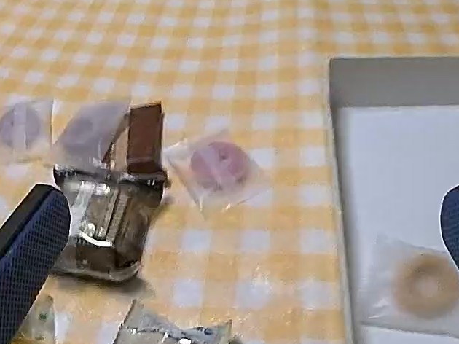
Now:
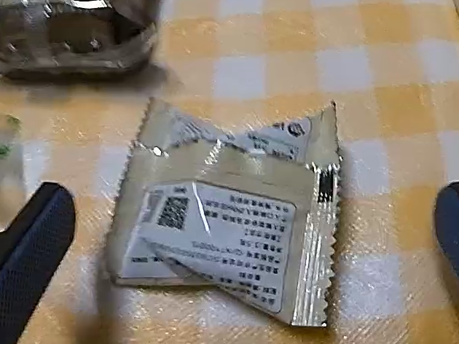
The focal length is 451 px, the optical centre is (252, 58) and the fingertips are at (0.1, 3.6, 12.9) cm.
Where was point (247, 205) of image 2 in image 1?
out of view
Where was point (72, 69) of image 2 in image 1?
[88, 275]
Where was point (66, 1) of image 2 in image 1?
[88, 238]
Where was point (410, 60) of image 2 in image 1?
[294, 293]
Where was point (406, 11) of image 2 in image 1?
[300, 259]
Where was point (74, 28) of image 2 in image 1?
[91, 254]
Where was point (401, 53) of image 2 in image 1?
[289, 288]
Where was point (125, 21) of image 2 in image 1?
[122, 256]
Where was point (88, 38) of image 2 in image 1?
[99, 262]
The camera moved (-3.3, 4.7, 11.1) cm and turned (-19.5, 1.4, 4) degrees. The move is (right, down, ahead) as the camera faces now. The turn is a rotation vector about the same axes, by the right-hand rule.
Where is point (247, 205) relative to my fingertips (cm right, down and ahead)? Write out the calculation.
Match in image 1: out of view, so can't triangulate
Estimated depth ≈ 11.2 cm
Right of the camera ≈ -0.1 cm
Down from the camera ≈ 3.8 cm
From the fingertips = (right, down, depth) - fingertips = (-0.1, 3.8, 11.2) - (0.1, 3.6, 12.9) = (-0.2, 0.2, -1.7) cm
Between the fingers? yes
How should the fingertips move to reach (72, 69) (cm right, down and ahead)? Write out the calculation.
Match in image 1: (88, 275)
Lens distortion: too large to triangulate
Estimated depth ≈ 15.5 cm
Right of the camera ≈ -6.6 cm
Down from the camera ≈ 0.4 cm
From the fingertips = (right, down, depth) - fingertips = (-6.6, 0.4, 15.5) - (0.1, 3.6, 12.9) = (-6.7, -3.2, 2.6) cm
Between the fingers? no
